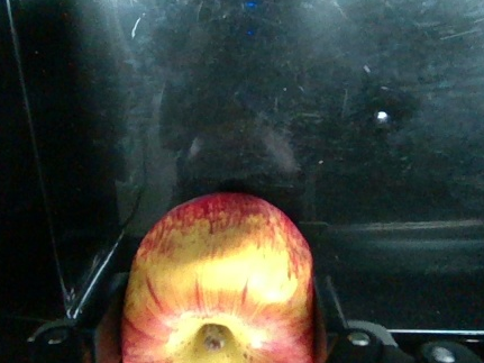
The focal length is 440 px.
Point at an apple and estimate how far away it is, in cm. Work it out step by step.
Location: (218, 316)
Endpoints: (125, 301), (314, 301)
Size in the image = 314 − 125 = 189 px
True size ≈ 6.0 cm
Distance from the camera = focal length × true size / size in the image = 440 × 6.0 / 189 = 14.0 cm
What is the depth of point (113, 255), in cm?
20.8
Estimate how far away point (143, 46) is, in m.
0.17
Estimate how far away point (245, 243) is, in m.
0.14
